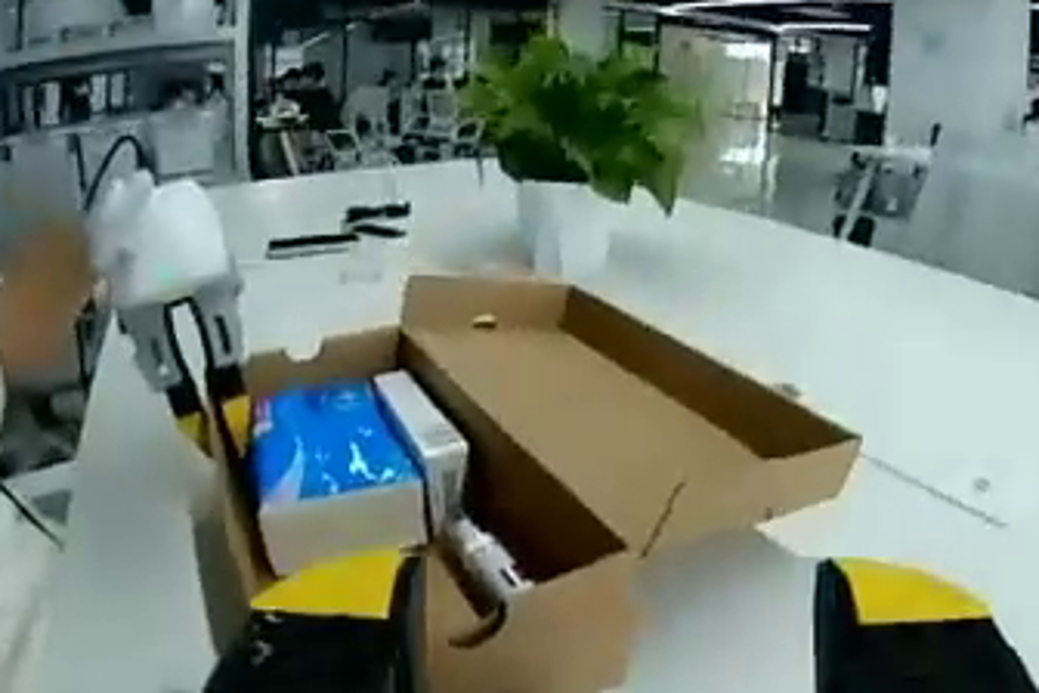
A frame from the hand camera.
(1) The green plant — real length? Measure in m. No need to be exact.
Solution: 0.33
